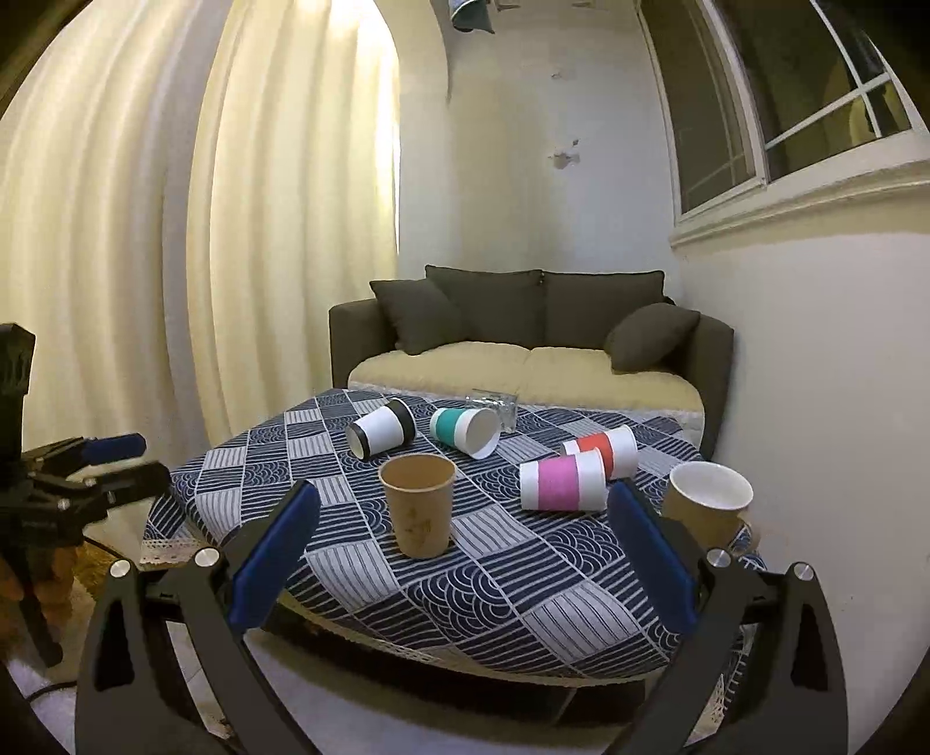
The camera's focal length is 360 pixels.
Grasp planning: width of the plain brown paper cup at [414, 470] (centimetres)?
The real width of the plain brown paper cup at [414, 470] is roughly 5.6 cm.
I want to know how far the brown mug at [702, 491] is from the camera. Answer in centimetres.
From where the picture was taken, the brown mug at [702, 491] is about 32.3 cm away.
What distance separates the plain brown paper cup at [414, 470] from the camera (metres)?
The plain brown paper cup at [414, 470] has a depth from the camera of 0.342 m.
